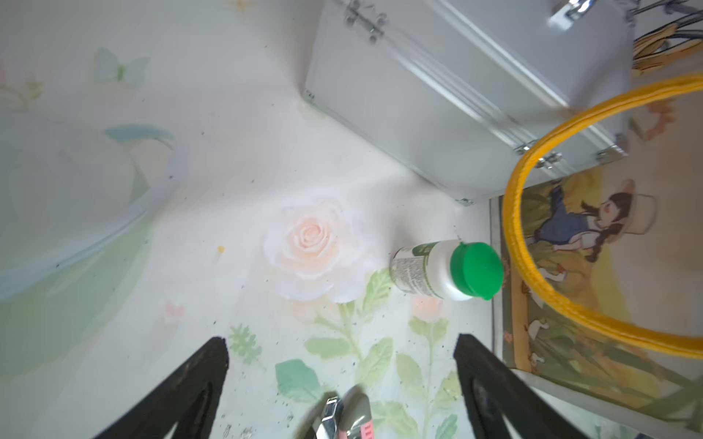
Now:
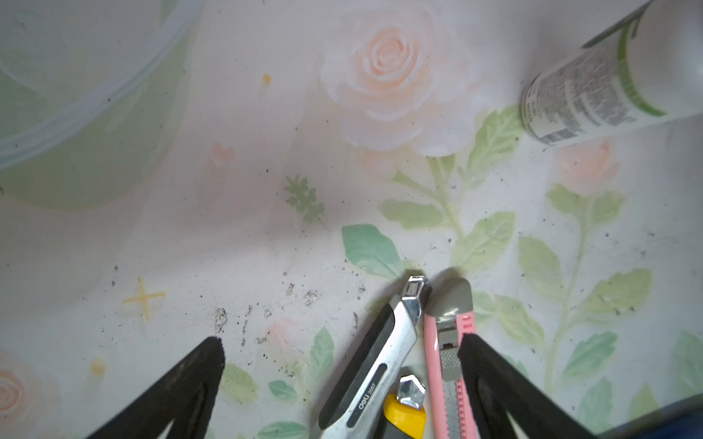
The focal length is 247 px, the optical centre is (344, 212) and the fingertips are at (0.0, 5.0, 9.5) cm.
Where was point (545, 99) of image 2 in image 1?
[400, 272]
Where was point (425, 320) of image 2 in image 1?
[339, 435]
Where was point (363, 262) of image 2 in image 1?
[292, 392]
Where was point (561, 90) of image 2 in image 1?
[406, 272]
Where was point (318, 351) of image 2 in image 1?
out of view
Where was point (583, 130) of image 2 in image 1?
[418, 293]
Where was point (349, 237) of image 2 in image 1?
[281, 372]
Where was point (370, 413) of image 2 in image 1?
out of view
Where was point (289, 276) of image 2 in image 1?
[227, 417]
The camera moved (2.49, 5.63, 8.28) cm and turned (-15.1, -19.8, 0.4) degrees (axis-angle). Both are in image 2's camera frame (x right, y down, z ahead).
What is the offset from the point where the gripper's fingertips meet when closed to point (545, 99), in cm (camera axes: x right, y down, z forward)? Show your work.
In image 1: (400, 272)
Lens distortion: small, but non-square pixels can throw off triangulation
Depth ≈ 14.7 cm
Right of the camera ≈ 12.0 cm
Down from the camera ≈ -6.3 cm
From the fingertips = (right, down, depth) − fingertips = (12.0, -6.3, 14.7) − (0.0, 5.0, 9.5) = (12.0, -11.3, 5.2) cm
Between the fingers? no
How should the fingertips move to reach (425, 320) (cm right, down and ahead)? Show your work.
In image 1: (339, 435)
Lens distortion: small, but non-square pixels can throw off triangulation
Depth ≈ 17.2 cm
Right of the camera ≈ 5.7 cm
Down from the camera ≈ 7.1 cm
From the fingertips = (right, down, depth) − fingertips = (5.7, 7.1, 17.2) − (0.0, 5.0, 9.5) = (5.7, 2.1, 7.7) cm
Between the fingers? no
